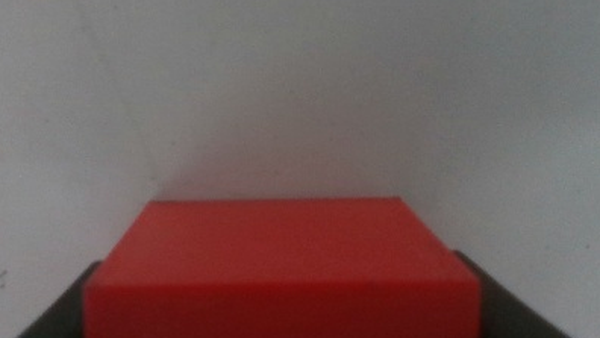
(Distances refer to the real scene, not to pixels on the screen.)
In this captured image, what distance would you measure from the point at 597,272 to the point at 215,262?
9.9 cm

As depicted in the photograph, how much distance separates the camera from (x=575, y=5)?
0.498 feet

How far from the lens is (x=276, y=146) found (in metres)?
0.14

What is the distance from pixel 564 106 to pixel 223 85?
7.5 centimetres

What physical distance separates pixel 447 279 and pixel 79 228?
0.07 meters

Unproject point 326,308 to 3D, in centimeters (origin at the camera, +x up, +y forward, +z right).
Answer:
(-1.9, 9.3, 0.3)

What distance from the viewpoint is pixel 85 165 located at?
0.446 ft

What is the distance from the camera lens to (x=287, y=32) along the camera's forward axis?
0.14 meters

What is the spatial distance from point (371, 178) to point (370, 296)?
2.24 inches

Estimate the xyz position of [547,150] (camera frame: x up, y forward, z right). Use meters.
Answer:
(0.004, 0.155, 0.054)

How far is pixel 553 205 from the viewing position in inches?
6.18

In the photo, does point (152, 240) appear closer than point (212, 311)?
No

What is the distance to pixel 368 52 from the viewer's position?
0.14 meters

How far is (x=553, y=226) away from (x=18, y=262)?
0.12 metres

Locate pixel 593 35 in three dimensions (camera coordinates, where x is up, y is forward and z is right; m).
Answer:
(0.029, 0.153, 0.064)

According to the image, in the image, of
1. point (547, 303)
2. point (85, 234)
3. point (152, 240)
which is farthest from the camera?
point (547, 303)

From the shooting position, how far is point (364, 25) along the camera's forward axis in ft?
0.47

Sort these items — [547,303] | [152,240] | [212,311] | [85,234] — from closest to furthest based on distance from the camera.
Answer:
[212,311] → [152,240] → [85,234] → [547,303]

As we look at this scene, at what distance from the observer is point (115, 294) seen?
3.57 inches

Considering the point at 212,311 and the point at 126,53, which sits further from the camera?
the point at 126,53

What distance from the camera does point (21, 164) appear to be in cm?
13.3

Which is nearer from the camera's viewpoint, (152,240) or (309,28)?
(152,240)
